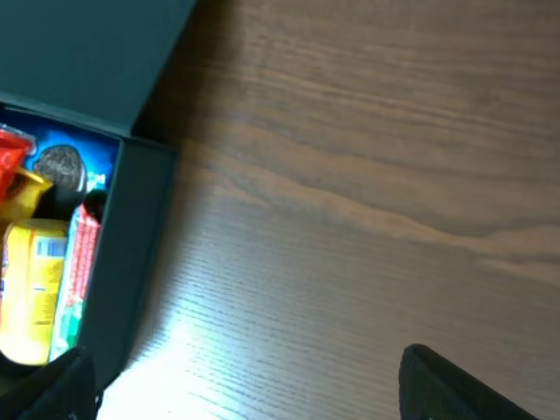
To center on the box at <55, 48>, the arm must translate left.
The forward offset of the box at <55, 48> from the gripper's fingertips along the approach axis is 0.200 metres.
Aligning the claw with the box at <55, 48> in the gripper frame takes 0.110 metres left and 0.057 metres up.
